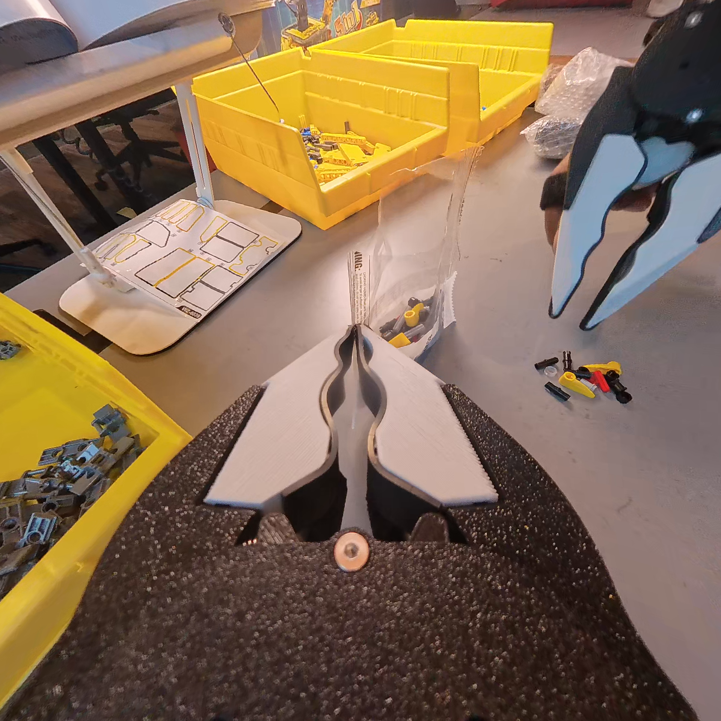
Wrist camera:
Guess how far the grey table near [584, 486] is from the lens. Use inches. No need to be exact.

7 in, roughly.

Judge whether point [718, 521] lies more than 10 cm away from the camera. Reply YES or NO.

YES.

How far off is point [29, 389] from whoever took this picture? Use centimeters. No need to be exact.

It's roughly 24 cm from the lens.

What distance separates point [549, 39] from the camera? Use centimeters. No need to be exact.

It's 43 cm away.

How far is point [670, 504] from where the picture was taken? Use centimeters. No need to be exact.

Somewhere near 17 cm.

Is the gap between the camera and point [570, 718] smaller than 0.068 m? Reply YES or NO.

YES.

